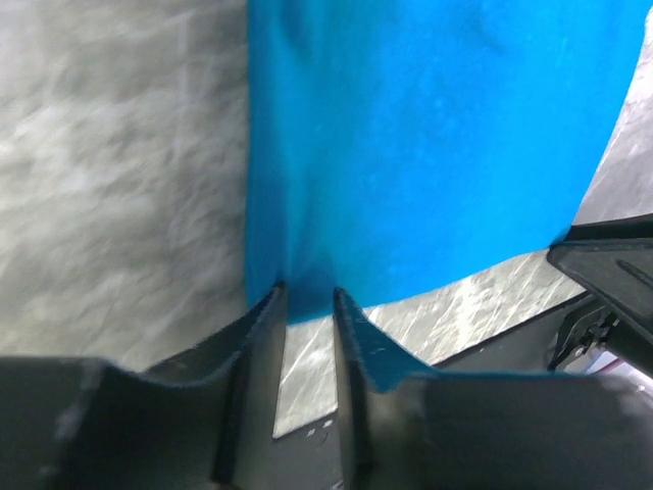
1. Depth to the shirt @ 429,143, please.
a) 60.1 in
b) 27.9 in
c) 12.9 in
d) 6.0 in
d)
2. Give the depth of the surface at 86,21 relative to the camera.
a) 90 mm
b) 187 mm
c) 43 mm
a)
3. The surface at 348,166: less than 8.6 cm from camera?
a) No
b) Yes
a)
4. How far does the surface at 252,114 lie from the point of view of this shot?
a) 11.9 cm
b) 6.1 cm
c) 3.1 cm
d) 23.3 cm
a)
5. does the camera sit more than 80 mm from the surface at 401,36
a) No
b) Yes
b)
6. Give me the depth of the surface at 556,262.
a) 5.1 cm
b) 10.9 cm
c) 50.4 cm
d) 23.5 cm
d)
